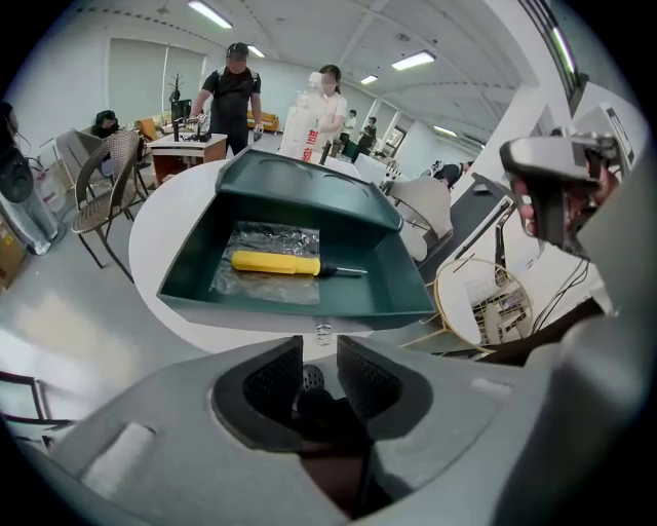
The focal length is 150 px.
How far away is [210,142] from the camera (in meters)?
0.884

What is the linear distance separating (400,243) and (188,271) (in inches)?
9.72

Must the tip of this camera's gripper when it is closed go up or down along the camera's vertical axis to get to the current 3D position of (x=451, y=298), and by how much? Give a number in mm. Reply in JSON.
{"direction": "down", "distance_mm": 137}

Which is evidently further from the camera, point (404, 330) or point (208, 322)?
point (404, 330)

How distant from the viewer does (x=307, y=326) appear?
13.1cm

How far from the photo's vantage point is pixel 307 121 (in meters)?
0.205

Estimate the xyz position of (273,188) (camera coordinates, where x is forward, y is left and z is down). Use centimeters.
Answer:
(16.5, 6.0, -8.2)

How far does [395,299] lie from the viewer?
0.194 meters

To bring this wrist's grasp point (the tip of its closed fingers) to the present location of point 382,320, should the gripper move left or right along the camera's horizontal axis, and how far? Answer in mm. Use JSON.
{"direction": "right", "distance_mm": 48}

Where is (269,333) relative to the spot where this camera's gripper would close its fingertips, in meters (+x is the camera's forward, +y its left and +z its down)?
(0.029, 0.062, 0.019)

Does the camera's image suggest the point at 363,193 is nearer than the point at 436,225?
Yes

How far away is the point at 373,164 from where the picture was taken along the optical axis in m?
3.200

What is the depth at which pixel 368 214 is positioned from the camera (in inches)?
8.07

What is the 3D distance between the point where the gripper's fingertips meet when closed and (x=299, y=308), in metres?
0.054

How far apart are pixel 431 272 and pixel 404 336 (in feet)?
1.665

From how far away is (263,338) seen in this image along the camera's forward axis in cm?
13.0

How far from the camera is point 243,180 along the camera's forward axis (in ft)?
0.509

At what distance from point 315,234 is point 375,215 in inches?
3.56

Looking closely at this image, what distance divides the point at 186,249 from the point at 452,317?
84.0 cm

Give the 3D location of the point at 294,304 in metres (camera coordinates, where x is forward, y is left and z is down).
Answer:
(0.152, 0.031, 0.046)

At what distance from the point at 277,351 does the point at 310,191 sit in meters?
0.179

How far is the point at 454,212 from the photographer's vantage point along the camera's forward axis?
949 mm

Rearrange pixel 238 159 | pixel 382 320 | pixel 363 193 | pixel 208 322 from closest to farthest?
pixel 208 322 → pixel 382 320 → pixel 238 159 → pixel 363 193

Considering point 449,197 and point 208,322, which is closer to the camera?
point 208,322

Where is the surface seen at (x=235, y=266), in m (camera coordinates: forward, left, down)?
(0.144, 0.091, 0.007)

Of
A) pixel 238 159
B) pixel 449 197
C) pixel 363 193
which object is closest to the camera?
pixel 238 159

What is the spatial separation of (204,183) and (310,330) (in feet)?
1.016
